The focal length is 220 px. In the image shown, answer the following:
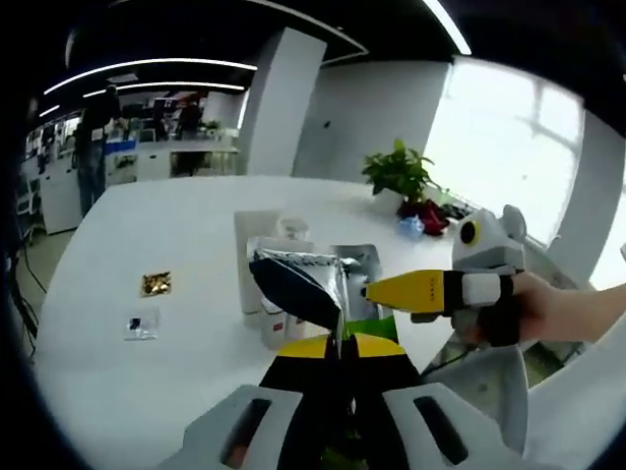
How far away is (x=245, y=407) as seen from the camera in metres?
0.05

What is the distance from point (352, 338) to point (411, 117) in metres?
2.74

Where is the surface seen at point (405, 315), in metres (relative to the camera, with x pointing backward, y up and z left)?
(-0.396, -0.168, -0.191)

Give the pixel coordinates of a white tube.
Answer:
[255, 239]

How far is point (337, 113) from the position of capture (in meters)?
2.87

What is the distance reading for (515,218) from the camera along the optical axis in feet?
0.46

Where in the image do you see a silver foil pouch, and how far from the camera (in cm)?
(312, 284), 11.3 cm

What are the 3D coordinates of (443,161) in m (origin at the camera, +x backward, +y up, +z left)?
(-1.938, 0.828, -1.401)

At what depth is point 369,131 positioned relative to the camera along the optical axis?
2.56 metres

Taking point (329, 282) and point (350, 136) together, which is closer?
point (329, 282)

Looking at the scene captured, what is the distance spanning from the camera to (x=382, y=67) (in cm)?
222.2

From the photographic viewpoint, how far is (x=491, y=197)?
1591 mm

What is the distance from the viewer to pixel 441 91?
1750 millimetres

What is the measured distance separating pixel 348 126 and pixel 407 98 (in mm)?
961

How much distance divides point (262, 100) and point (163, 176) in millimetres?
1456

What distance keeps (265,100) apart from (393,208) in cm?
222.1

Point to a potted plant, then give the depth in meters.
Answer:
(398, 172), 0.940 meters

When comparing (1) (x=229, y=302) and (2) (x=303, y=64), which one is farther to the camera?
(2) (x=303, y=64)

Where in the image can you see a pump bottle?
[280, 320]

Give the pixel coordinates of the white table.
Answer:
(131, 227)

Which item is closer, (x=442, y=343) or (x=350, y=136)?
(x=442, y=343)

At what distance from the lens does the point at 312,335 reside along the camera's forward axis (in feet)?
1.05

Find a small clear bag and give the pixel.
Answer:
[141,324]
